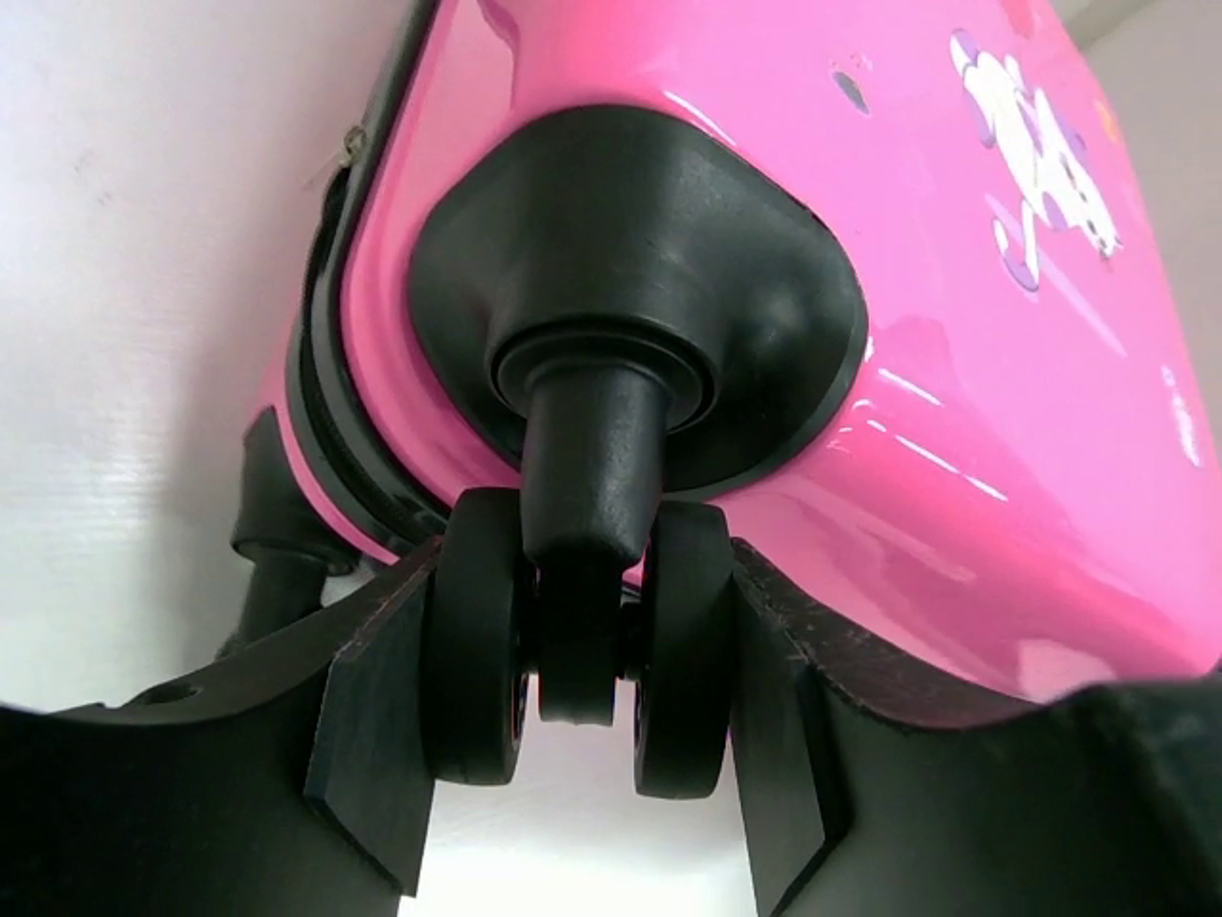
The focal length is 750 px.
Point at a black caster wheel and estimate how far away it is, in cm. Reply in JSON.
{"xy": [472, 673], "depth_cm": 11.2}
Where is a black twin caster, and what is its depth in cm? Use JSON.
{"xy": [510, 619], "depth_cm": 11.3}
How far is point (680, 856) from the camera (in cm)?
38.5
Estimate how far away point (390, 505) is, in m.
0.171
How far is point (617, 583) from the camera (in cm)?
11.7
